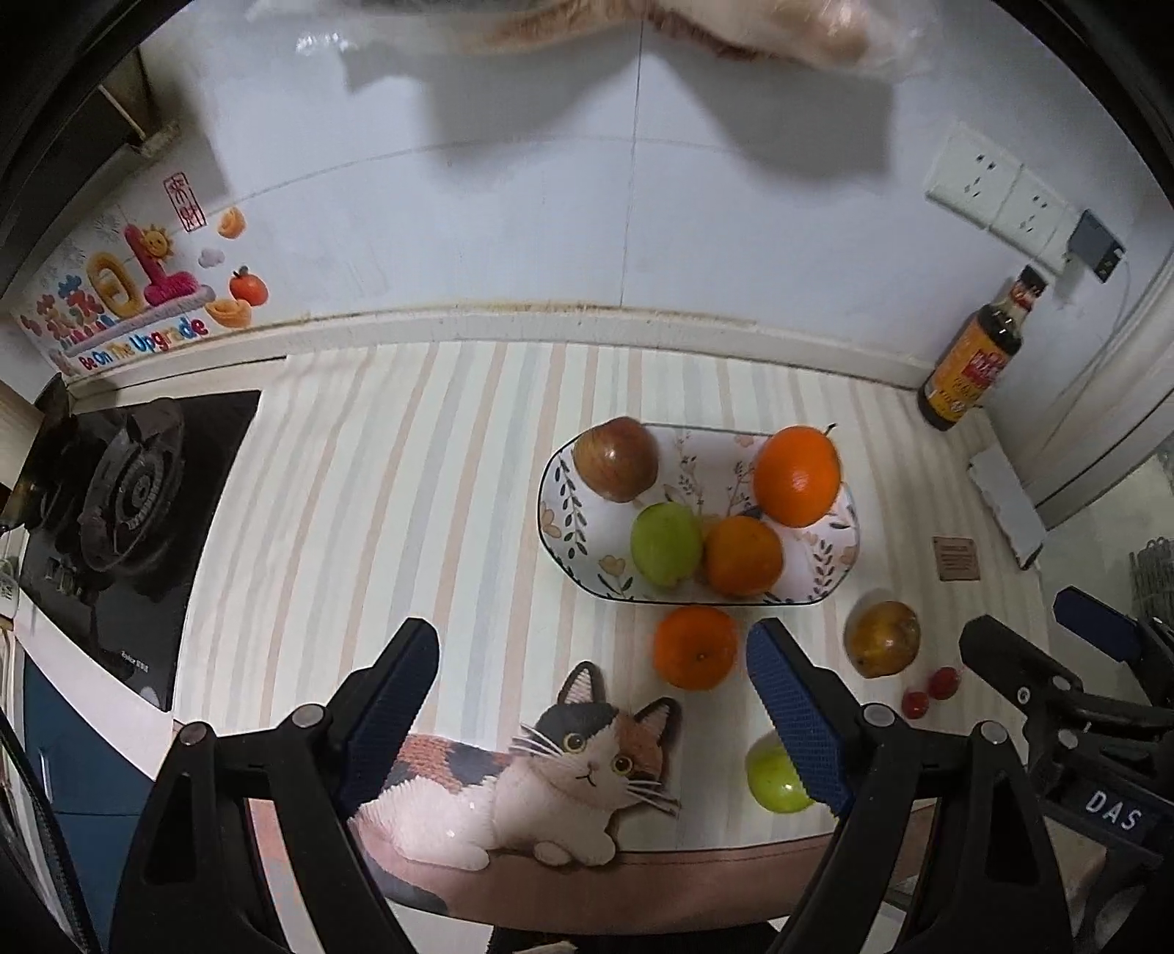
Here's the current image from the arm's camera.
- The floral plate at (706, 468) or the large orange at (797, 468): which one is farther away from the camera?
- That would be the floral plate.
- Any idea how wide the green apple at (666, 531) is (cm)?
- 5.2 cm wide.
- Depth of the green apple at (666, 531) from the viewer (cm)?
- The depth is 30.9 cm.
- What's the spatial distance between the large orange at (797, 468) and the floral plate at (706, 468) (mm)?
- The distance is about 90 mm.
